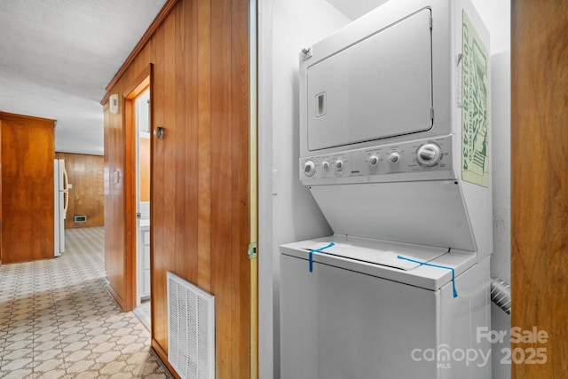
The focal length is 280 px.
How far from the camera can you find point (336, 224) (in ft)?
4.88

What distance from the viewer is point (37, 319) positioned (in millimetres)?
2652

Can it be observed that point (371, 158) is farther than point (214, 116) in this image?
No

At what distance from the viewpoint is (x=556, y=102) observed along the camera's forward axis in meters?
0.44

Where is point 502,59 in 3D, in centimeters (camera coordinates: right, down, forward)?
(107, -63, 135)

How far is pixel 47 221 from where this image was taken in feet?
15.9

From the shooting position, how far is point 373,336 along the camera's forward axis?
97 cm

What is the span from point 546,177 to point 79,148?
9.73m

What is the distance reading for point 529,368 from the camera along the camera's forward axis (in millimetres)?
481

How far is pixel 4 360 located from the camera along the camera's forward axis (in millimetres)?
2035

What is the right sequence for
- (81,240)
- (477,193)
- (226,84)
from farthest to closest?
(81,240)
(226,84)
(477,193)

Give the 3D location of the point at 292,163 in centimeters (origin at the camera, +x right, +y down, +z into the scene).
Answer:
(5, -15, 157)

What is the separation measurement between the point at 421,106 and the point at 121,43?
96.0 inches

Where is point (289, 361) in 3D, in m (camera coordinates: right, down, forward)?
(0.03, 0.82, 1.31)

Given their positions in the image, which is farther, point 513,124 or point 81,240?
point 81,240

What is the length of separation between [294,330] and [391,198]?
2.47 feet

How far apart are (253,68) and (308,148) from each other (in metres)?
0.46

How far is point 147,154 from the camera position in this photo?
11.7ft

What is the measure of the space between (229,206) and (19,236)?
17.4 ft

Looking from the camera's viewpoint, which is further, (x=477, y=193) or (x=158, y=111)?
(x=158, y=111)

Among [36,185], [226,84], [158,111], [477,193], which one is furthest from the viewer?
[36,185]

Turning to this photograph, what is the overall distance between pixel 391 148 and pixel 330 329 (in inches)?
30.0

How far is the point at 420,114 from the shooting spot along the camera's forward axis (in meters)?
1.00
